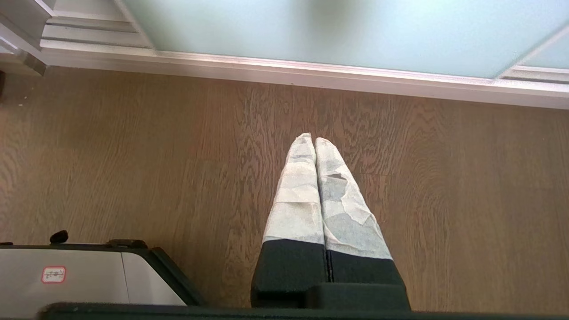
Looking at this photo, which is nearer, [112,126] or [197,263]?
[197,263]

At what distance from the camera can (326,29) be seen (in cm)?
55.5

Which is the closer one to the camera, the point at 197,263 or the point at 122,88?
the point at 197,263

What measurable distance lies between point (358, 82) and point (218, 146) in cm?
38.5

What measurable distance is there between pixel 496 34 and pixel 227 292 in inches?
29.27

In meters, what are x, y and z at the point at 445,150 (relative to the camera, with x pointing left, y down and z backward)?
(-0.402, -0.027, -0.714)

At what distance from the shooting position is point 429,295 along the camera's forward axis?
63.2 centimetres

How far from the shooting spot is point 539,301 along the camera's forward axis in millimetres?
637

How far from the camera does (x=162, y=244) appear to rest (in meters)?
0.650

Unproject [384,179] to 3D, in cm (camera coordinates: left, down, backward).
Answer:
(-23.9, 4.5, -69.2)

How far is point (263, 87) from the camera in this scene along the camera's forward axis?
0.743m

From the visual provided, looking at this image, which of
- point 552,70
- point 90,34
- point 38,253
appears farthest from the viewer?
point 90,34

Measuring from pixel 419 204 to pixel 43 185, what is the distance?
2.948 ft

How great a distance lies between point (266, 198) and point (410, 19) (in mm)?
467

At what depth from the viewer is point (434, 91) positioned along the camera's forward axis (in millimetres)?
723

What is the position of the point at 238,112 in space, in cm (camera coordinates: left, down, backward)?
(12.0, -12.4, -72.8)

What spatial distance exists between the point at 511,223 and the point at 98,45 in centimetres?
108.8

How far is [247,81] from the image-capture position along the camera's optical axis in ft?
2.449

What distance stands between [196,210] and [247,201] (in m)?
0.120

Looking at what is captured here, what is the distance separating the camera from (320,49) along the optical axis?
62.0 cm

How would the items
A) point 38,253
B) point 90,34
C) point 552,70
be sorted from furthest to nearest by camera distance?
1. point 90,34
2. point 552,70
3. point 38,253

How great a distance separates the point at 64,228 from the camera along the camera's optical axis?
2.150ft
